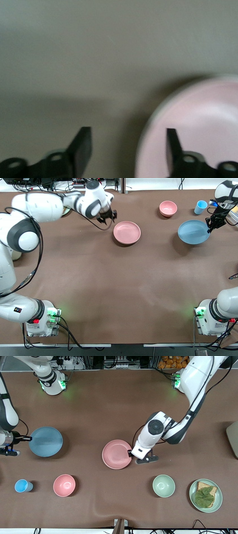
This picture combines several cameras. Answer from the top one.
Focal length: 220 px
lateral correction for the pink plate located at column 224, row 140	right
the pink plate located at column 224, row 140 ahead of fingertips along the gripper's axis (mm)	93
